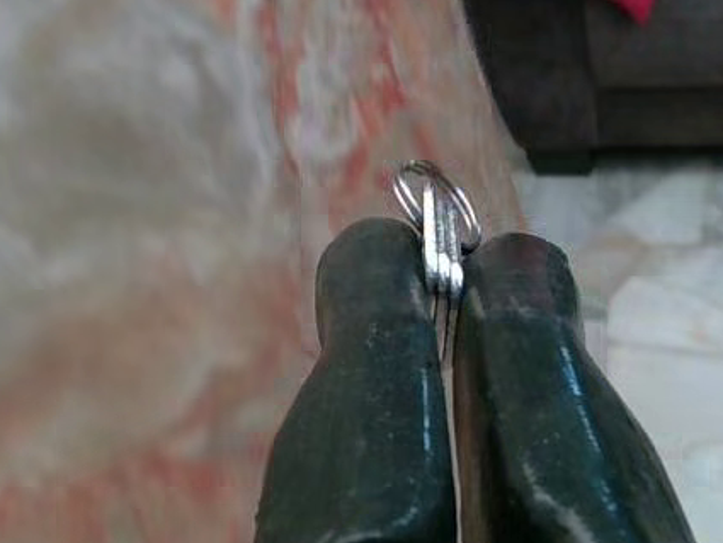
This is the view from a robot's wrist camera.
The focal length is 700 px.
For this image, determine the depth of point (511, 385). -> ~6.4 centimeters
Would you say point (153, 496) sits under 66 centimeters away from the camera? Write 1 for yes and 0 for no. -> 1
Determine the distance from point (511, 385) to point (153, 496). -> ~34.9 centimeters
